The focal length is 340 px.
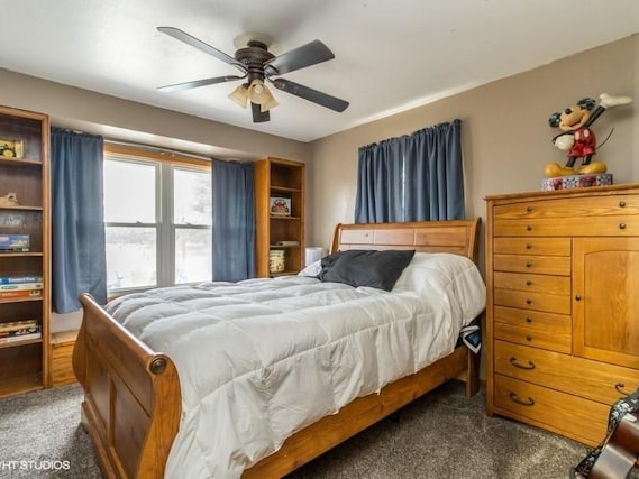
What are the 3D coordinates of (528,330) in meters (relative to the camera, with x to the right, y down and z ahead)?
(1.32, 0.57, 2.11)

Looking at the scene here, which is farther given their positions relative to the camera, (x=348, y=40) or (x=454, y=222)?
(x=454, y=222)

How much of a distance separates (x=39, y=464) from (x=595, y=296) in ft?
10.3

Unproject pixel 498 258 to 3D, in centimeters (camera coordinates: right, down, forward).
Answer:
(120, 13, 225)

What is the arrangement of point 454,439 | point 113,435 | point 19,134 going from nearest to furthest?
point 113,435, point 454,439, point 19,134

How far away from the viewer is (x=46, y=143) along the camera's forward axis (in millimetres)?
2798

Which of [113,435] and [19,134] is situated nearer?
[113,435]

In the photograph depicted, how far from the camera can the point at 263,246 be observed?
167 inches

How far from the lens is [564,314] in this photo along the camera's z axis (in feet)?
6.45

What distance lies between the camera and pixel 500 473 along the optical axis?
1710mm

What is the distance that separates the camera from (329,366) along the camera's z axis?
5.18 ft

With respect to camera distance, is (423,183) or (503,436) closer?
(503,436)

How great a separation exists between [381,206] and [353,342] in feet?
6.79

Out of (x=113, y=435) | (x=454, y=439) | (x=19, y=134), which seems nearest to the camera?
(x=113, y=435)

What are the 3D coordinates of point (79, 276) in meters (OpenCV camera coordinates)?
(-2.18, 0.34, 3.20)

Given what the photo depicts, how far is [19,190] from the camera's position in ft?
9.76

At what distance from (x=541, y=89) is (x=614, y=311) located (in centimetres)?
164

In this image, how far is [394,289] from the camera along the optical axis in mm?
2488

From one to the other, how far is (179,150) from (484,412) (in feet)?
12.4

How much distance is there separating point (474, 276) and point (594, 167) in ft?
3.33

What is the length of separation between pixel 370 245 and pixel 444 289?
4.30ft

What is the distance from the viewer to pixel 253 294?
7.47ft

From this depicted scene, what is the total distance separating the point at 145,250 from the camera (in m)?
3.72
